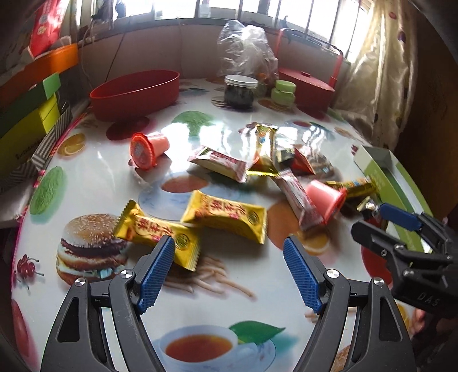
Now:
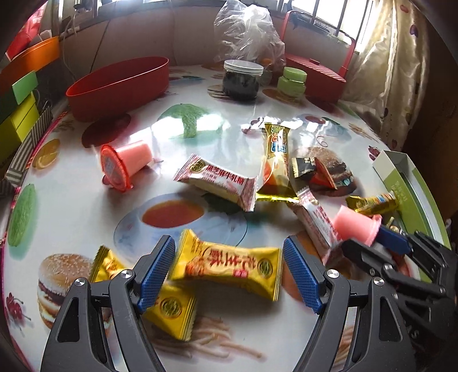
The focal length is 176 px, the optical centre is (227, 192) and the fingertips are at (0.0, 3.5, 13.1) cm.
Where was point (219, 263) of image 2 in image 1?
[219, 208]
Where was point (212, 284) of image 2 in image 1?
[213, 230]
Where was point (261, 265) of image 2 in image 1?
[250, 215]
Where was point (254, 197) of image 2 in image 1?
[246, 173]
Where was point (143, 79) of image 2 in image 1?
[159, 88]
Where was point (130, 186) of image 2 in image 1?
[154, 164]
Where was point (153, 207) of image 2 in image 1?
[170, 180]
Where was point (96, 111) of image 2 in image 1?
[119, 112]
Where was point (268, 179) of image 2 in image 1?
[256, 161]
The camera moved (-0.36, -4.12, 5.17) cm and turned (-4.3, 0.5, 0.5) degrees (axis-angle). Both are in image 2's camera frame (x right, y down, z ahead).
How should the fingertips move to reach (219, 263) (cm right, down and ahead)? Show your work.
Same point in image 1: (219, 208)
Lens distortion: small
With the camera's turn undone = (219, 208) rotated by (4.3, -0.5, -0.5) degrees = (218, 195)
Disparity in y = 195 - 263 = -68 px
Pixels from centre = 195 - 192 = 3 px
Depth = (focal length * move down - pixels from centre * move ahead) / disparity = (176 * (-4.12) - 3 * 5.17) / (-68) = (-725.12 - 15.51) / (-68) = -740.63 / (-68) = 10.9 cm
Right of the camera: about -0.5 cm
Down from the camera: about 4.6 cm
From the fingertips = (right, down, depth) - fingertips = (-0.5, 4.6, 10.9) - (0.0, 3.5, 13.1) = (-0.5, 1.1, -2.2) cm
Between the fingers? yes
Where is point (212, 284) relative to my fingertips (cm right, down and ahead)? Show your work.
Same point in image 1: (213, 230)
Lens distortion: too large to triangulate
Estimated depth: about 11.4 cm
Right of the camera: about -1.0 cm
Down from the camera: about 6.6 cm
From the fingertips = (right, down, depth) - fingertips = (-1.0, 6.6, 11.4) - (0.0, 3.5, 13.1) = (-1.0, 3.1, -1.7) cm
Between the fingers? no
